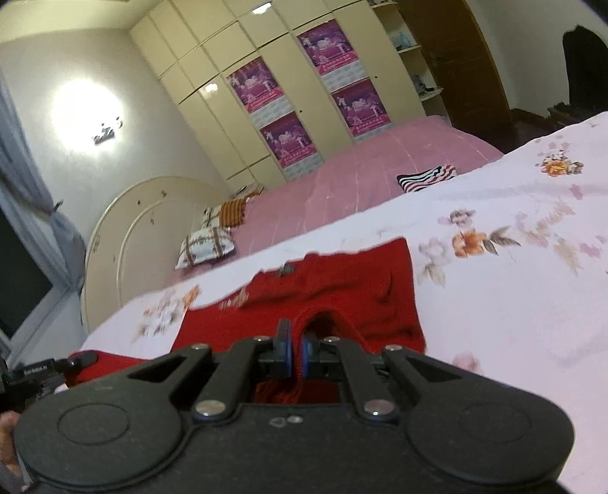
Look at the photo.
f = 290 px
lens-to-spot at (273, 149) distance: 263 cm.
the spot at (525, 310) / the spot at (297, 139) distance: 259 cm.
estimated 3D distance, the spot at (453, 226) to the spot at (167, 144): 246 cm.
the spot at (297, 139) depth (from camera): 255 cm.
